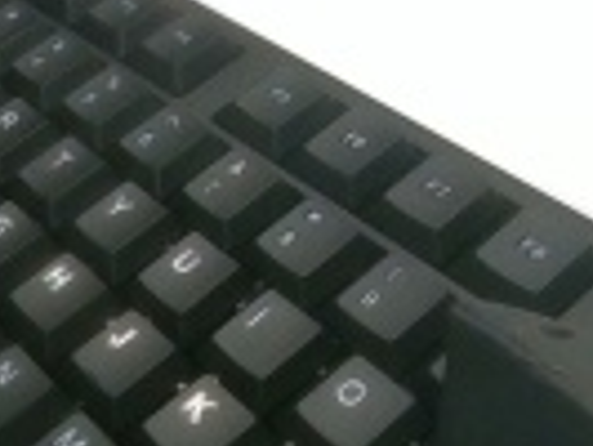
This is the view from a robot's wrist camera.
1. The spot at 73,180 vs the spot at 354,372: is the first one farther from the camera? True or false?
True
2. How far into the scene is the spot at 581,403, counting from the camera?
About 8.4cm
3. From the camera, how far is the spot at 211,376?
About 15.6cm
